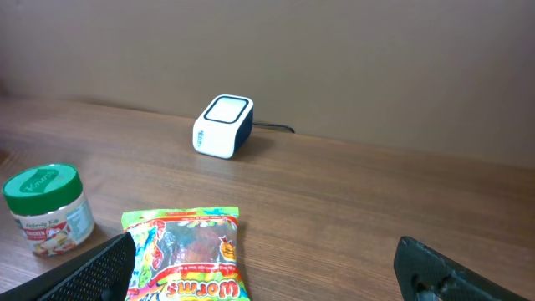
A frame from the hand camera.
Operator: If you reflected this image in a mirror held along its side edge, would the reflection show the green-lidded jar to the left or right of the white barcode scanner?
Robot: Right.
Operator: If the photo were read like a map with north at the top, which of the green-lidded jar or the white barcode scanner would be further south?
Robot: The green-lidded jar.
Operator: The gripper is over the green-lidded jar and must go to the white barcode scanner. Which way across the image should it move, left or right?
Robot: Right.
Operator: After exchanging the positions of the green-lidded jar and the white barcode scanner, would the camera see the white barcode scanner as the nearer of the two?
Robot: Yes.
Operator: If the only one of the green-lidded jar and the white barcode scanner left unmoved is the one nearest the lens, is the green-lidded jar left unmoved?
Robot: Yes.
